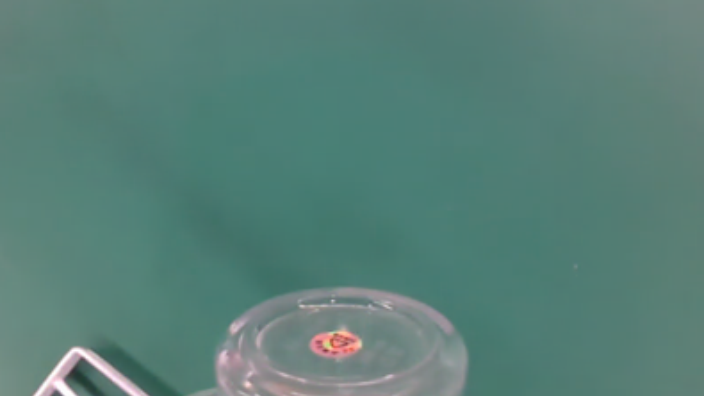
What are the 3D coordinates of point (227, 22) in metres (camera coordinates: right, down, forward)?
(-0.075, -0.104, 0.489)

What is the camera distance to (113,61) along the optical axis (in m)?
0.490

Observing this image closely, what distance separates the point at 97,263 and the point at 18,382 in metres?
0.079

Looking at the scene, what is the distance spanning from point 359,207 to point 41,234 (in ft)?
0.608

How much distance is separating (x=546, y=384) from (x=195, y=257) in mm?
205

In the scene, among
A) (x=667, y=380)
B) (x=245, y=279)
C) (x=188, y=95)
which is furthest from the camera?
(x=188, y=95)

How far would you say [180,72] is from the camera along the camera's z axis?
0.484 meters

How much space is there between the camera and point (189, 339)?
44.4cm

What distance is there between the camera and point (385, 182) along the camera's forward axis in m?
0.455

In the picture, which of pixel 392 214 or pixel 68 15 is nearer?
pixel 392 214

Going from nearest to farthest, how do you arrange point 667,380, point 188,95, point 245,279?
1. point 667,380
2. point 245,279
3. point 188,95

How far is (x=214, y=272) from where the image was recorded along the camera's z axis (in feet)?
1.482

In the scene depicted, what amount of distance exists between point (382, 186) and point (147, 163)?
138 mm

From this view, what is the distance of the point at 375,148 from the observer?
460mm

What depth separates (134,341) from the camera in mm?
446

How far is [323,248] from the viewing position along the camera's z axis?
0.449 meters

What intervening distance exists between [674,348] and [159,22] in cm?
34.6

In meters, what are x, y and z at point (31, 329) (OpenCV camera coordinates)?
(-0.182, 0.074, 0.454)

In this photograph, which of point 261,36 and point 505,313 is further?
point 261,36

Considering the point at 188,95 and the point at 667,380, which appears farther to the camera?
the point at 188,95

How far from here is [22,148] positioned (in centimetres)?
48.1

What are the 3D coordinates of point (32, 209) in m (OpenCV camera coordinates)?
(-0.186, 0.007, 0.471)

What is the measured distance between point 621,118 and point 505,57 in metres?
0.073
